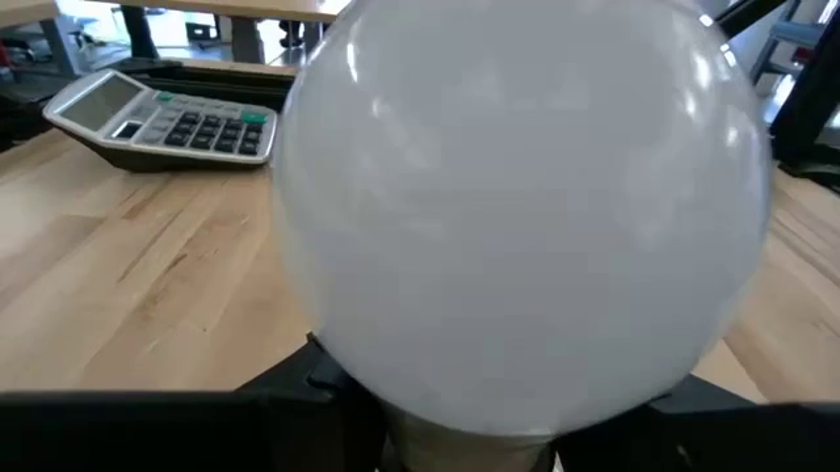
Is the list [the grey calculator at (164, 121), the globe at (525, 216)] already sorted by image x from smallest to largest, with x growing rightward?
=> Yes
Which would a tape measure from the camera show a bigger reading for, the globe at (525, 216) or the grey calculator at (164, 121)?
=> The grey calculator
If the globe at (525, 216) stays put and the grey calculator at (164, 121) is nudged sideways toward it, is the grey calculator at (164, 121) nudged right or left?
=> Right
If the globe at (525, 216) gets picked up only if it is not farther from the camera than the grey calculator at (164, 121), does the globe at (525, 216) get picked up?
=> Yes
